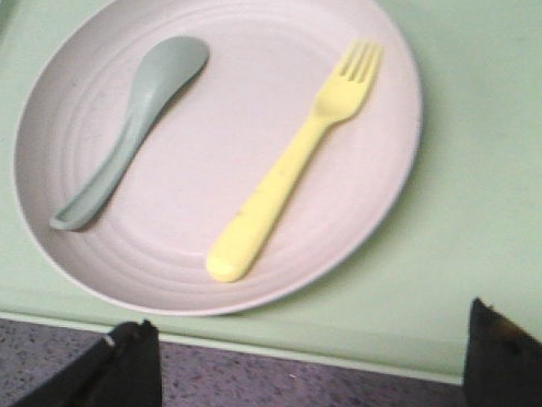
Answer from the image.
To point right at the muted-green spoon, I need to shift eight centimetres left and four centimetres up.
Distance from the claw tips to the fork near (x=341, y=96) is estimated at twenty-two centimetres.
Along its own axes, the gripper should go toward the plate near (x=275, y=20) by two centimetres left and six centimetres up.
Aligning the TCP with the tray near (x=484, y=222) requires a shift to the right.
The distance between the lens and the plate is thirty-five centimetres.
